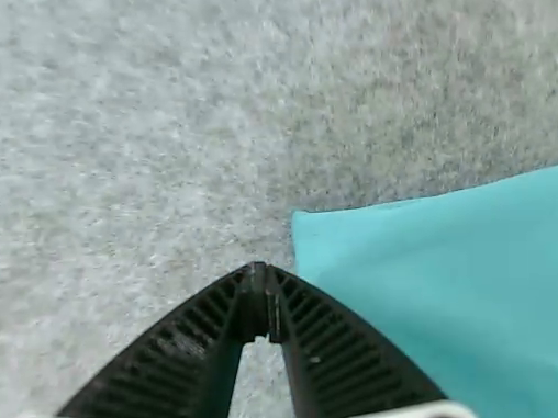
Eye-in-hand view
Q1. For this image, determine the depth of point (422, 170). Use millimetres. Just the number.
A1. 169

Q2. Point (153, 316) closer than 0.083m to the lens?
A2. No

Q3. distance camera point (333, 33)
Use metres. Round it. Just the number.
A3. 0.17

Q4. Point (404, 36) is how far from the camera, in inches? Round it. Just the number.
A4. 7

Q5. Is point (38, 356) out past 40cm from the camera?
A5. No

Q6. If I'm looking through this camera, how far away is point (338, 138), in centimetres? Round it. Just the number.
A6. 17

